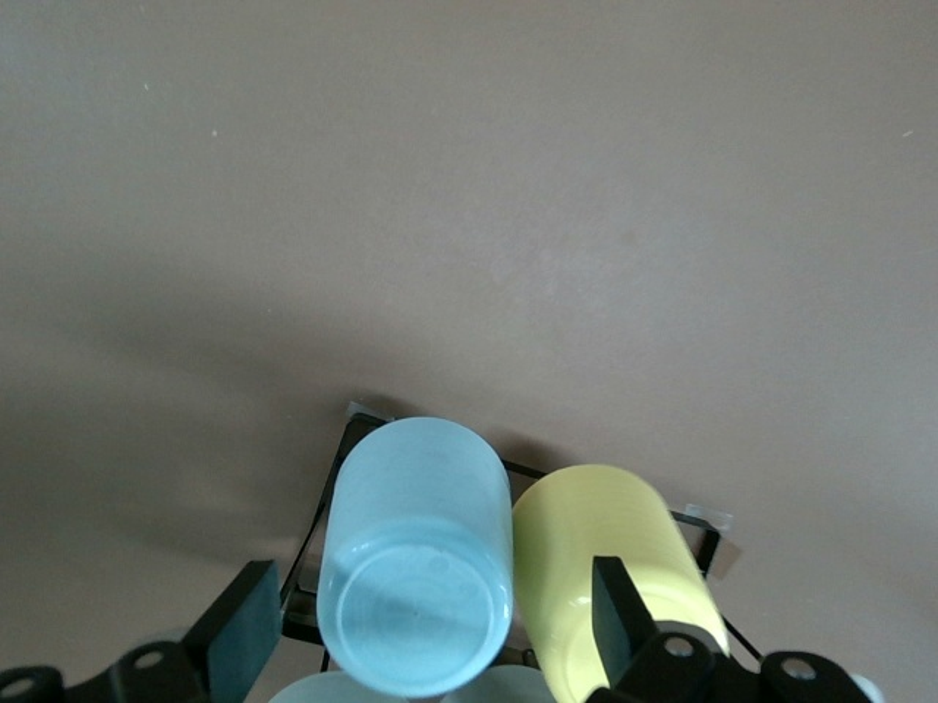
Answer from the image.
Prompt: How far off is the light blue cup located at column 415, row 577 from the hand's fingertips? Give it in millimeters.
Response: about 7 mm

